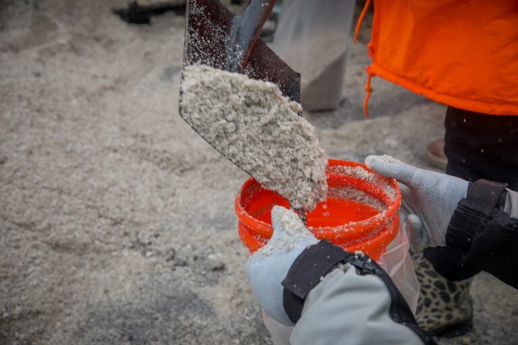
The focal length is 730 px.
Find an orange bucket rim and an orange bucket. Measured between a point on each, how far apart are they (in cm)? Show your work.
Orange bucket rim: at (325, 230), depth ≈ 121.0 cm
Orange bucket: at (332, 215), depth ≈ 148.6 cm
Difference in the image plane ≈ 4.1 cm
Depth difference = 148.6 − 121.0 = 27.6 cm
Total distance = √(difference in the image plane² + depth difference²) = √(4.1² + 27.6²) = 27.9 cm
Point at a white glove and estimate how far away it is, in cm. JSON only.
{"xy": [278, 261], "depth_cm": 115.0}
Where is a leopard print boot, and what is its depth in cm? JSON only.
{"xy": [442, 301], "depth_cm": 172.3}
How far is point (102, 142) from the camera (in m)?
2.36
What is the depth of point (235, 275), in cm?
185.1
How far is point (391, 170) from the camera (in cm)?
134.0
